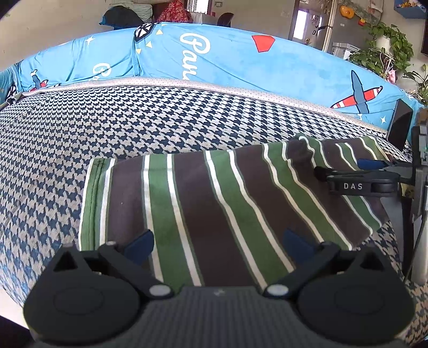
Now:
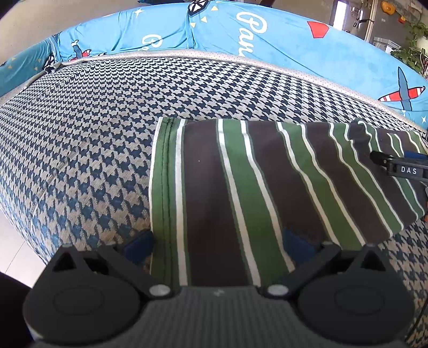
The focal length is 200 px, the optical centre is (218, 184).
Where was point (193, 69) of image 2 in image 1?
[135, 99]
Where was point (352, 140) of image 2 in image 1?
[289, 160]
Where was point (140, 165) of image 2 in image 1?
[75, 209]
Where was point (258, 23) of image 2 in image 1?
[201, 43]
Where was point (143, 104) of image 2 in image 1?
[84, 142]
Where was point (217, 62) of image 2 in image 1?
[160, 88]
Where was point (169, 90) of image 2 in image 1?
[109, 125]
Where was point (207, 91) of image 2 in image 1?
[144, 123]
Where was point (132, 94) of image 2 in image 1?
[77, 130]
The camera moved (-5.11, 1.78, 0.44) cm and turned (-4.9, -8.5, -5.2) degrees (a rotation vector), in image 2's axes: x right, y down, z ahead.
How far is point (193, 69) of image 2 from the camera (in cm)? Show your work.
Same point in image 1: (135, 99)
Lens distortion: too large to triangulate
Estimated depth ≈ 38.2 cm
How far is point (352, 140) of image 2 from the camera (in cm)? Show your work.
Same point in image 1: (289, 160)
Lens distortion: too large to triangulate
Estimated depth ≈ 22.8 cm
